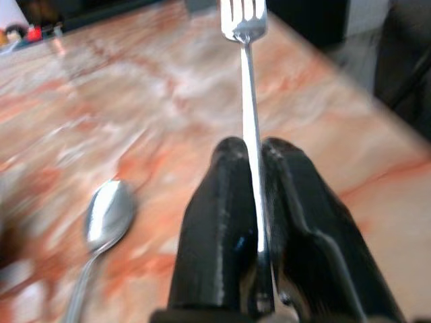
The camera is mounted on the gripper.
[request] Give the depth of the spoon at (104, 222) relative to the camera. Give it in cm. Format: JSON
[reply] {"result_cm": 19.2}
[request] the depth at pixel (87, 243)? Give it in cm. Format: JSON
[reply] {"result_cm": 18.5}
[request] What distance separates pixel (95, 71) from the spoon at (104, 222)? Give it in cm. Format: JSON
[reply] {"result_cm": 36.9}
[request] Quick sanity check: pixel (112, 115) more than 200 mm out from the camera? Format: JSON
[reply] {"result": true}
